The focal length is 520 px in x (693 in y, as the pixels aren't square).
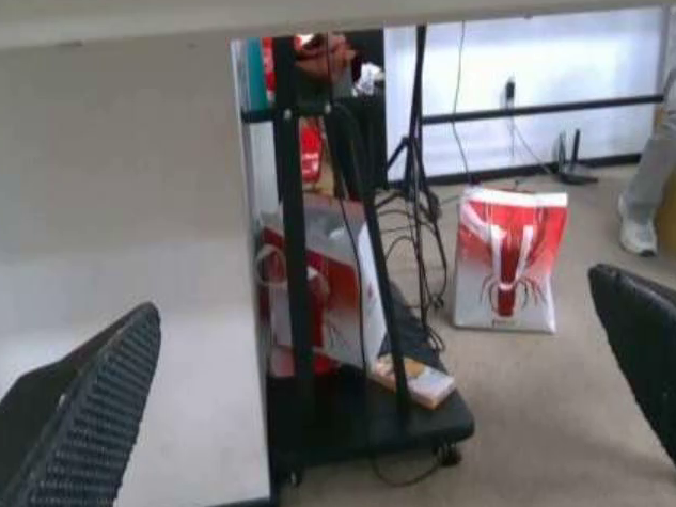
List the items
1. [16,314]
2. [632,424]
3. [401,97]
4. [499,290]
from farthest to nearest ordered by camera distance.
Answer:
[401,97] > [499,290] > [632,424] > [16,314]

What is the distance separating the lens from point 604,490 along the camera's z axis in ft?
3.20

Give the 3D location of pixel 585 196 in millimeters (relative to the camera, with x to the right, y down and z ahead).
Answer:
(1239, -207, 2598)

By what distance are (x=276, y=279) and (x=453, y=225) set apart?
1.42 metres

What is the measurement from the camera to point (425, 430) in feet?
3.36

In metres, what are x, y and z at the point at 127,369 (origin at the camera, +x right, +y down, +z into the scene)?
(-0.041, 0.017, 0.100)

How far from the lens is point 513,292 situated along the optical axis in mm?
1448

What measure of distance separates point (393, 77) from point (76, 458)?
2801 mm

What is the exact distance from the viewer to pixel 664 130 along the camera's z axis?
177.8 centimetres

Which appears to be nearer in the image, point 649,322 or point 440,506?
point 649,322

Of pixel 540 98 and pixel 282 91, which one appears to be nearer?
pixel 282 91

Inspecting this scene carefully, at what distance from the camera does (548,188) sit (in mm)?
2807

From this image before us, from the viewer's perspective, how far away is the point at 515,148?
2.98 m

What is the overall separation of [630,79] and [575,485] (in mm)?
2593

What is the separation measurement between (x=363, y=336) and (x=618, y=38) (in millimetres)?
2611

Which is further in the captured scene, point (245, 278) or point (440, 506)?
point (440, 506)

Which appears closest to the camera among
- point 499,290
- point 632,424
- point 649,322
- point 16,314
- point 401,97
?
point 649,322

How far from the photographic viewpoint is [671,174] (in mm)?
1825

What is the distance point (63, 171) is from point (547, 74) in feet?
9.09

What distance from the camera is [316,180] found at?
94.47 inches

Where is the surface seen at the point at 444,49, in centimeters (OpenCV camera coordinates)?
(58.5, -82.0, 282.0)

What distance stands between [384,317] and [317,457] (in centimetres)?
24.8

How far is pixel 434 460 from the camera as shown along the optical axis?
3.504ft
